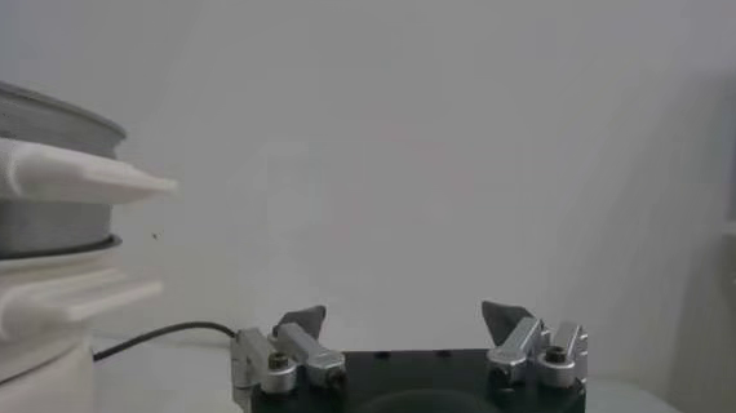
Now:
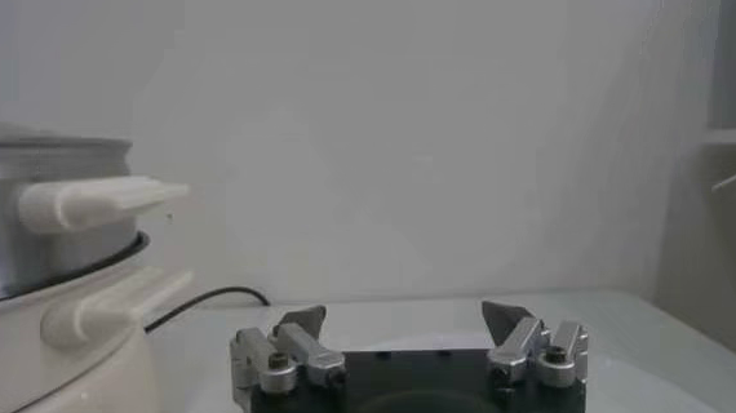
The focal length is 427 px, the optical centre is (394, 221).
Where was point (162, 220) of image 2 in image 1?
[143, 234]
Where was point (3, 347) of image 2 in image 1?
out of view
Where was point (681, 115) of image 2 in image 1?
[700, 202]
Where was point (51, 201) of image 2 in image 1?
[4, 157]
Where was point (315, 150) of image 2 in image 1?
[322, 188]
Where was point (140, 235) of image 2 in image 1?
[112, 237]
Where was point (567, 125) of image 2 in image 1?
[584, 198]
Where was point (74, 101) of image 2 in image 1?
[83, 105]
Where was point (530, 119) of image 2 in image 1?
[546, 186]
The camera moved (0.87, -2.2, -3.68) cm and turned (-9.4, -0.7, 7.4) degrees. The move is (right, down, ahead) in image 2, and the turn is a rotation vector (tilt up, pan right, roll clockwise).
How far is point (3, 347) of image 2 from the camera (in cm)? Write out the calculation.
Same point in image 1: out of view, so can't triangulate
Depth ≈ 19.0 cm
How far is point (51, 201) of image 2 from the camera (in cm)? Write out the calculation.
Same point in image 1: (4, 157)
Lens distortion: small
With the camera's turn undone = (4, 157) rotated by (9.4, 0.7, -7.4) degrees = (-7, 137)
Disparity in y = 137 - 201 = -64 px
Pixels from centre = 137 - 221 = -84 px
Depth = (focal length * move down - pixels from centre * move ahead) / disparity = (427 * (-2.2) - (-84) * (-3.68)) / (-64) = (-939.4 - 309.12) / (-64) = -1248.52 / (-64) = 19.5 cm
